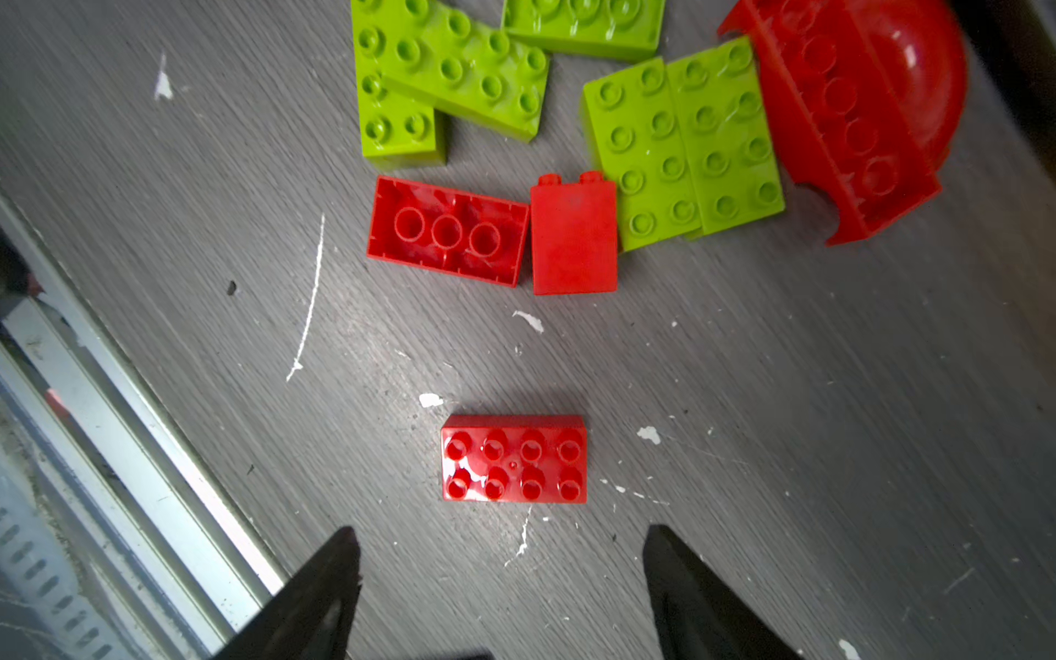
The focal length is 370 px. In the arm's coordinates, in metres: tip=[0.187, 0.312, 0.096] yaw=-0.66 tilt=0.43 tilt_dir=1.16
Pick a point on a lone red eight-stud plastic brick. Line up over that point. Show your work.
Lone red eight-stud plastic brick: pixel (513, 458)
Going straight down, the gripper lands at: (519, 451)
Gap right in the picture ≈ -0.003 m
Gap up in the picture ≈ -0.005 m
Picture right, in the arm's axes = (cos(yaw), sin(yaw)) = (cos(-0.66), sin(-0.66)) = (0.790, -0.613)
Picture up, in the arm's axes = (-sin(yaw), cos(yaw)) = (0.613, 0.790)
Move = gap right × picture right + gap up × picture up = -0.003 × (0.790, -0.613) + (-0.005) × (0.613, 0.790) = (-0.005, -0.002) m
Goal = tip + move = (0.187, 0.312) + (-0.005, -0.002) = (0.182, 0.310) m
Length of the move = √((-0.005)² + (-0.002)²) = 0.005 m
Already lined up (within 0.02 m)? 0.005 < 0.02, so yes
